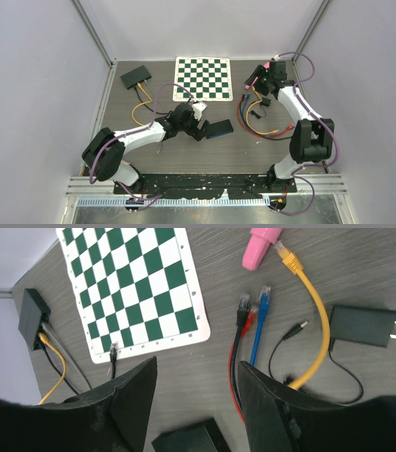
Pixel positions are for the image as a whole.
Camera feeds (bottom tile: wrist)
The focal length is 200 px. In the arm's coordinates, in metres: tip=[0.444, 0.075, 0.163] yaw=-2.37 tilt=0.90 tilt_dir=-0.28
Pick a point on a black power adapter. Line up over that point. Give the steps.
Black power adapter: pixel (362, 325)
Spot straight below the gripper: (252, 342)
Error right in the image ~ 0.110 m
Error up in the image ~ 0.026 m
Image right, in the arm's axes = (cos(yaw), sin(yaw)) = (cos(-2.37), sin(-2.37)) = (-0.717, -0.697)
Image up, in the arm's axes = (-sin(yaw), cos(yaw)) = (0.697, -0.717)
Move = error right * image right + error up * image up = 0.110 * (-0.717, -0.697) + 0.026 * (0.697, -0.717) = (-0.061, -0.095) m
New position = tip + move = (0.444, 0.075) + (-0.061, -0.095) = (0.383, -0.020) m
Length of the move = sqrt((-0.061)**2 + (-0.095)**2) = 0.113 m
Lined up before the move (within 0.02 m)? 0.113 >= 0.02, so no
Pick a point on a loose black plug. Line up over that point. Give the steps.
Loose black plug: pixel (113, 350)
Spot straight below the gripper: (252, 342)
Error right in the image ~ -0.292 m
Error up in the image ~ -0.040 m
Image right, in the arm's axes = (cos(yaw), sin(yaw)) = (cos(-2.37), sin(-2.37)) = (-0.717, -0.697)
Image up, in the arm's axes = (-sin(yaw), cos(yaw)) = (0.697, -0.717)
Move = error right * image right + error up * image up = -0.292 * (-0.717, -0.697) + (-0.040) * (0.697, -0.717) = (0.181, 0.232) m
New position = tip + move = (0.444, 0.075) + (0.181, 0.232) = (0.625, 0.307) m
Length of the move = sqrt(0.181**2 + 0.232**2) = 0.294 m
Lined up before the move (within 0.02 m)? 0.294 >= 0.02, so no
